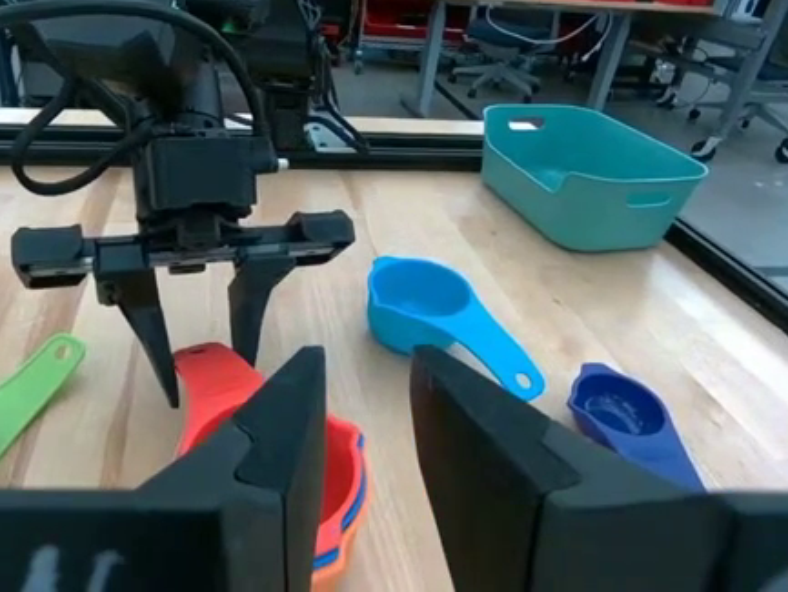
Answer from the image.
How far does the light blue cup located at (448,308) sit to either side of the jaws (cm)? right: 8.3
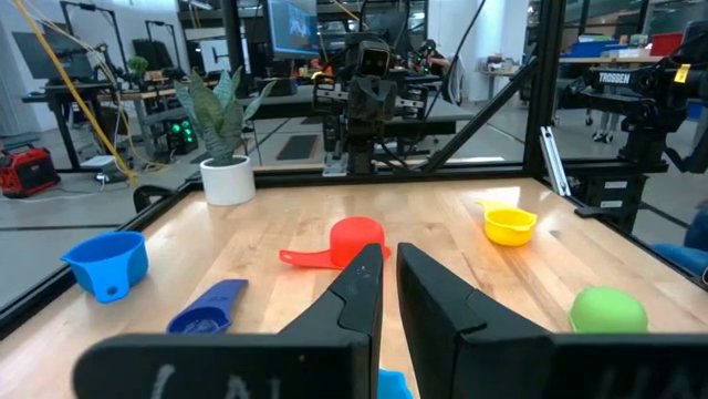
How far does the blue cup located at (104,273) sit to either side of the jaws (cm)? left: 29.6
